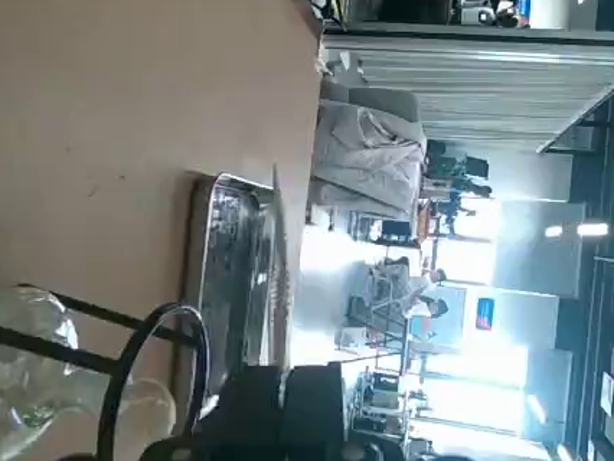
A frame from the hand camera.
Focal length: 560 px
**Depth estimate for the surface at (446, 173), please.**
5.67 m

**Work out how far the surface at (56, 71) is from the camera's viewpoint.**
0.33 m

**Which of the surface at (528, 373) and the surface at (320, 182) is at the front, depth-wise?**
the surface at (320, 182)

